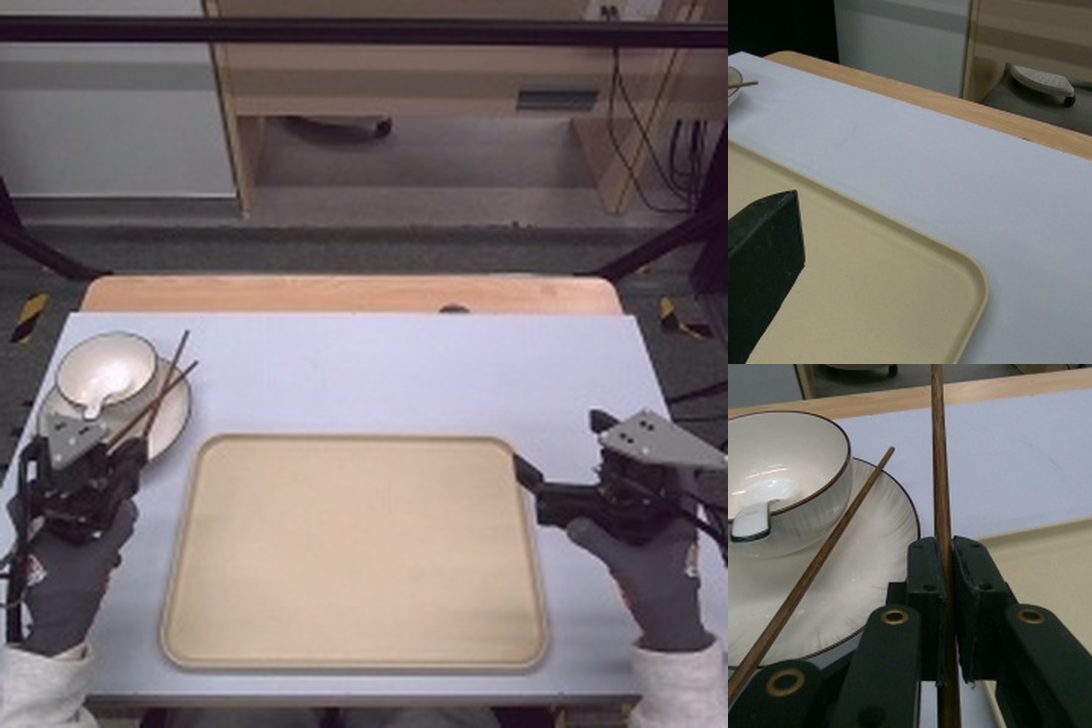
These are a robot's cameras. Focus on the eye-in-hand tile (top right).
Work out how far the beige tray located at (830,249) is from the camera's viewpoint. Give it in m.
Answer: Roughly 0.279 m.
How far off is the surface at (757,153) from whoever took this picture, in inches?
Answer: It's 14.3 in away.
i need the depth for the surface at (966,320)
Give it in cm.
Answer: It's about 23.0 cm away.
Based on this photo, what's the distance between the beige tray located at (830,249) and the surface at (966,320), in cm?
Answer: Around 12.4 cm.
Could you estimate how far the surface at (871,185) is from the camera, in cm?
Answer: 34.5 cm, roughly.
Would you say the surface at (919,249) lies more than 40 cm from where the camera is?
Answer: no
